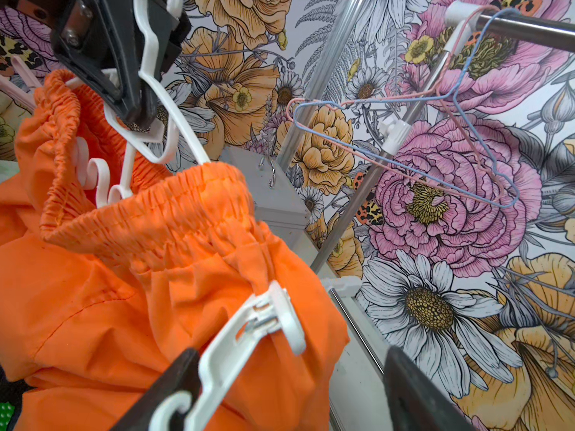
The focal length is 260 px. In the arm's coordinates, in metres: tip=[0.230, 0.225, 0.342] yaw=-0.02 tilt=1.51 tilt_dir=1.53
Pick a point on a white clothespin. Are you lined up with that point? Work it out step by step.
White clothespin: pixel (248, 329)
Where the gripper would land if lowered vertically: (293, 358)
Error right in the image ≈ -0.017 m
Error up in the image ≈ 0.011 m
Image right, in the arm's axes = (cos(yaw), sin(yaw)) = (cos(-0.02), sin(-0.02)) = (1.000, -0.020)
Image up, in the arm's axes = (-sin(yaw), cos(yaw)) = (0.020, 1.000)
Move = error right · image right + error up · image up = -0.017 · (1.000, -0.020) + 0.011 · (0.020, 1.000) = (-0.017, 0.011) m
Goal = tip + move = (0.230, 0.225) + (-0.017, 0.011) = (0.213, 0.236) m
Distance to move = √((-0.017)² + 0.011²) = 0.02025 m
Lined up (within 0.02 m)? 0.02025 ≥ 0.02, so no
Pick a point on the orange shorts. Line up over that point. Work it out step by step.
Orange shorts: pixel (109, 288)
Where the gripper would land if lowered vertically: (293, 358)
Error right in the image ≈ -0.106 m
Error up in the image ≈ 0.088 m
Image right, in the arm's axes = (cos(yaw), sin(yaw)) = (cos(-0.02), sin(-0.02)) = (1.000, -0.020)
Image up, in the arm's axes = (-sin(yaw), cos(yaw)) = (0.020, 1.000)
Move = error right · image right + error up · image up = -0.106 · (1.000, -0.020) + 0.088 · (0.020, 1.000) = (-0.104, 0.090) m
Goal = tip + move = (0.230, 0.225) + (-0.104, 0.090) = (0.126, 0.315) m
Distance to move = √((-0.104)² + 0.090²) = 0.138 m
Already lined up (within 0.02 m)? 0.138 ≥ 0.02, so no
